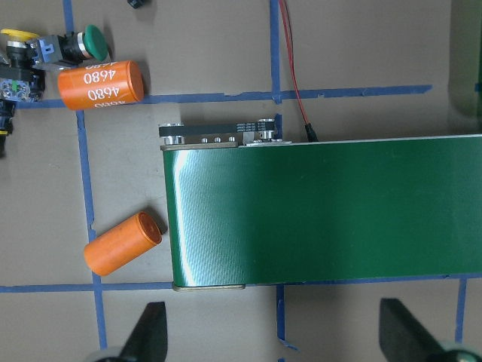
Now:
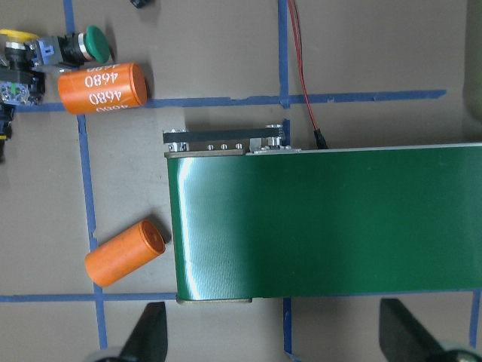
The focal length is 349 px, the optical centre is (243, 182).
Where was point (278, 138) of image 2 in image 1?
[270, 132]
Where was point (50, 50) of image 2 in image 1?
[50, 49]
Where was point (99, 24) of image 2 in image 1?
[98, 24]
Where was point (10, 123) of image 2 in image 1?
[11, 119]
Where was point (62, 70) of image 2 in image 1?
[61, 68]
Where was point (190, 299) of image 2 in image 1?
[185, 285]
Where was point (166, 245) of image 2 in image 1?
[162, 236]
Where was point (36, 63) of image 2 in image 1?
[37, 61]
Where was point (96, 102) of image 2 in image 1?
[94, 98]
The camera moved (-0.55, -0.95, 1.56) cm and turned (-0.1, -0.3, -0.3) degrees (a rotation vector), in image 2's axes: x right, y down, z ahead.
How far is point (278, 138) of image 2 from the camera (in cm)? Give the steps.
In image 1: (270, 132)
Lens distortion: small
Without the rotation = (270, 132) rotated by (0.1, 0.3, 0.3) degrees = (272, 132)
Parallax in x = 272 - 278 = -6 px, too small to triangulate
Depth by eye ~ 37.0 cm
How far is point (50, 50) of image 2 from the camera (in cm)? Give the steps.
In image 1: (50, 49)
Lens distortion: small
Without the rotation = (50, 49) rotated by (0.1, 0.3, 0.3) degrees = (53, 48)
Parallax in x = 53 - 50 = 3 px, too small to triangulate
Depth by eye ~ 36.5 cm
